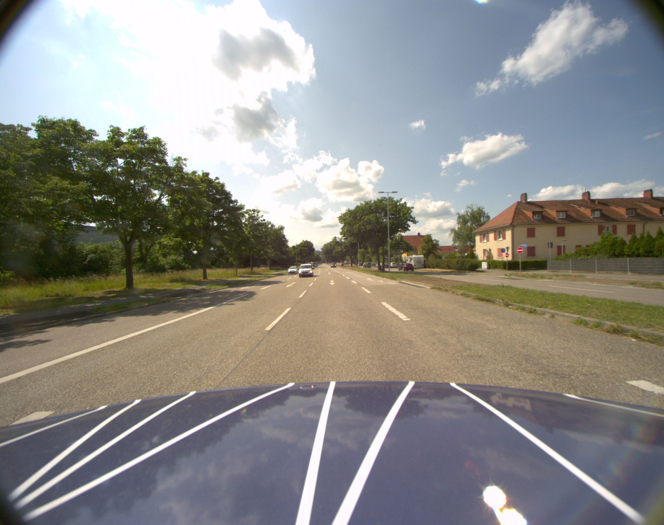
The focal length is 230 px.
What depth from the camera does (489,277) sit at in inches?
868

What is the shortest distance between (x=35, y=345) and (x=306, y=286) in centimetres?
1378

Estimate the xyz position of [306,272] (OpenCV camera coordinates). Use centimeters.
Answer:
(-349, 99, 3064)

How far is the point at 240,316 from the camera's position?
8.26 metres

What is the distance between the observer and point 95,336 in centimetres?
647

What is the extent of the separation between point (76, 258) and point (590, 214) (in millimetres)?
68246

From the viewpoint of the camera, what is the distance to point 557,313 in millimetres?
6095

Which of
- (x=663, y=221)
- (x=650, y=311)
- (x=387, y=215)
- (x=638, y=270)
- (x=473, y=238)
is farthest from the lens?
(x=473, y=238)

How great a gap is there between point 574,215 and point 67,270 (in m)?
66.4

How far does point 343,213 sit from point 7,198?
106ft

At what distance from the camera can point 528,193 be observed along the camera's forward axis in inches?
1452

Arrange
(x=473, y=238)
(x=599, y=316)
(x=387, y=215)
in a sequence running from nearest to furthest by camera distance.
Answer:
(x=599, y=316), (x=387, y=215), (x=473, y=238)

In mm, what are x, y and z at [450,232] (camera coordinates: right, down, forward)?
(27160, -7573, 54024)

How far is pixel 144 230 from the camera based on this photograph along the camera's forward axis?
1727cm

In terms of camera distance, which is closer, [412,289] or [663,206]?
[412,289]

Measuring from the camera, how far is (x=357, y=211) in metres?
32.1

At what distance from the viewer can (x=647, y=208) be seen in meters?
34.6

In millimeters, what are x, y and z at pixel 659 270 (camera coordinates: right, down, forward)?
(22349, 395, 15993)

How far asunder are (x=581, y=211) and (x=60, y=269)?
6834 cm

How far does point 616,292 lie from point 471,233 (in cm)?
4434

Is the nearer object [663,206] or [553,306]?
[553,306]

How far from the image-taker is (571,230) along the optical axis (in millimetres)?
33141

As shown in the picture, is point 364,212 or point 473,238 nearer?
point 364,212
